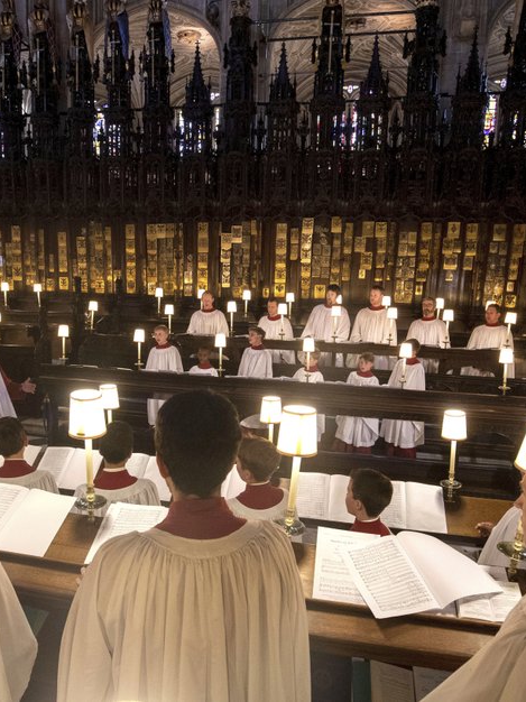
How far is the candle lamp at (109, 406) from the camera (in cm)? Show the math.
Edge pixels: (103, 383), (111, 423)
Real size ≈ 38.1 cm
Size in pixels = √((111 - 103)² + (423 - 383)²) = 41 px
Focal length ≈ 550 px
Distance = focal length × real size / size in pixels = 550 × 38.1 / 41 = 511.1 cm
